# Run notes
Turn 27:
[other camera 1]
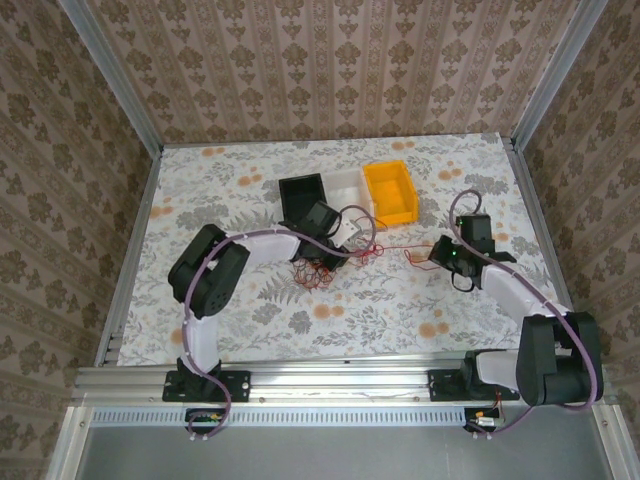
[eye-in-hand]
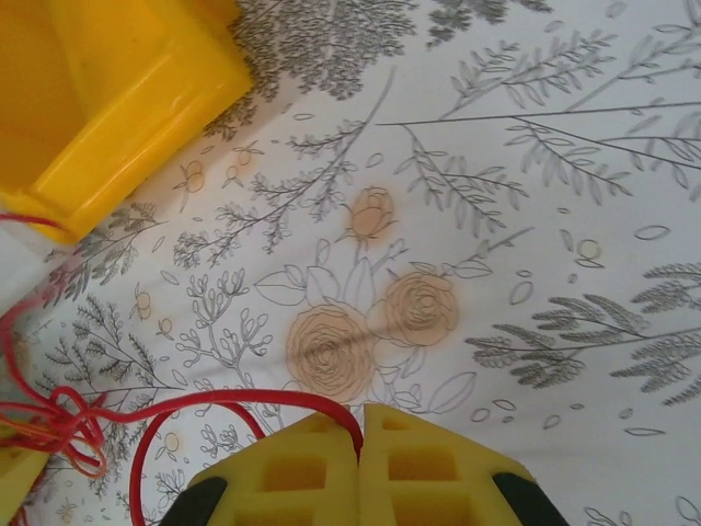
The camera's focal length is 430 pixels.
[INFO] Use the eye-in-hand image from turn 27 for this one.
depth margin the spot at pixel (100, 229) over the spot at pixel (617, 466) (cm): 10.9
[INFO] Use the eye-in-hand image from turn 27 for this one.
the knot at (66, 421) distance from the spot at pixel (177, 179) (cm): 14.9
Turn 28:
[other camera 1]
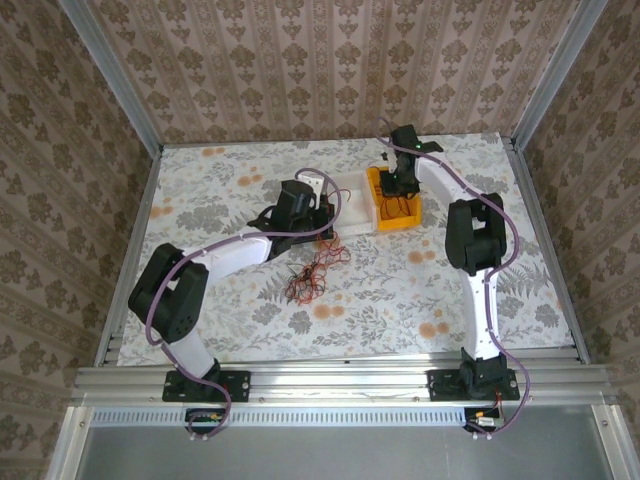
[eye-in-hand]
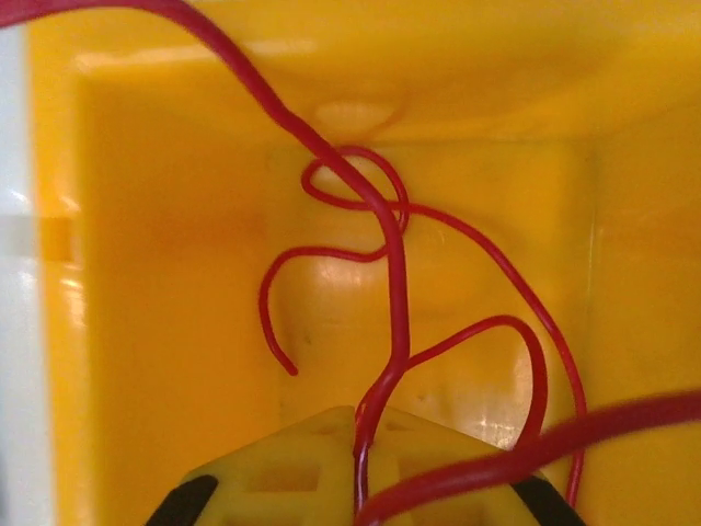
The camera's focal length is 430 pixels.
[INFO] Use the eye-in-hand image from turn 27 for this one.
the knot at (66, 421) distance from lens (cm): 23.2
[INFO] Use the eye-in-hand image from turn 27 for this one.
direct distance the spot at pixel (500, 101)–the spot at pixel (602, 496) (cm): 12.5
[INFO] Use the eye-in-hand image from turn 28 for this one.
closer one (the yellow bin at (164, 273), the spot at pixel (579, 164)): yellow bin at (164, 273)
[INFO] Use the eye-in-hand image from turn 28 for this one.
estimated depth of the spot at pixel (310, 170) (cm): 12.8
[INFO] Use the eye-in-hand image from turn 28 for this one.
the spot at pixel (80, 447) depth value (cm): 7.0
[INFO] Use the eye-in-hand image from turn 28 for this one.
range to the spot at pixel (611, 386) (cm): 11.2
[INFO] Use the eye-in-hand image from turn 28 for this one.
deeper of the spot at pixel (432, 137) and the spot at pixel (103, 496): spot at pixel (432, 137)
